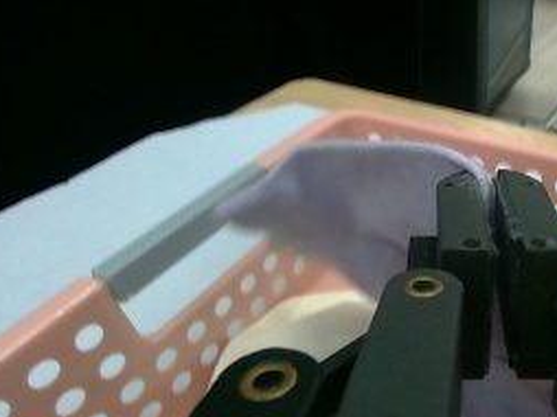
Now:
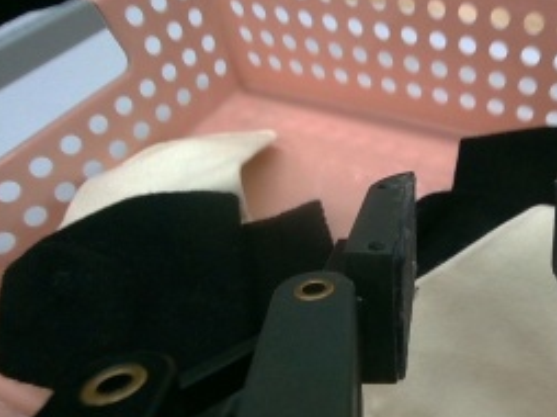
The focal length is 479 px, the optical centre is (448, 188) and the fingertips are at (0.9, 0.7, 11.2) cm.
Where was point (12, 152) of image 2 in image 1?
[177, 318]
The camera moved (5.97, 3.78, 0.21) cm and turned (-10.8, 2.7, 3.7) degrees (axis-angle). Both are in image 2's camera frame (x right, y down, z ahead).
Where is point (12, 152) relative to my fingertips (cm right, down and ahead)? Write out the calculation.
In image 1: (177, 318)
Lens distortion: small
With the camera's turn undone = (177, 318) rotated by (10.8, -2.7, -3.7) degrees = (163, 245)
Shift in x = 163 − 12 = 151 px
Pixels from centre = 163 − 448 = -285 px
Depth = (focal length × move right − pixels from centre × move ahead) ÷ shift = (479 × 5.97 − (-285) × 0.21) ÷ 151 = (2859.63 − (-59.85)) ÷ 151 = 2919.48 ÷ 151 = 19.3 cm
Right of the camera ≈ -17.8 cm
Down from the camera ≈ -1.5 cm
From the fingertips = (right, down, depth) − fingertips = (-17.8, -1.5, 19.3) − (0.9, 0.7, 11.2) = (-18.7, -2.2, 8.1) cm
Between the fingers? no
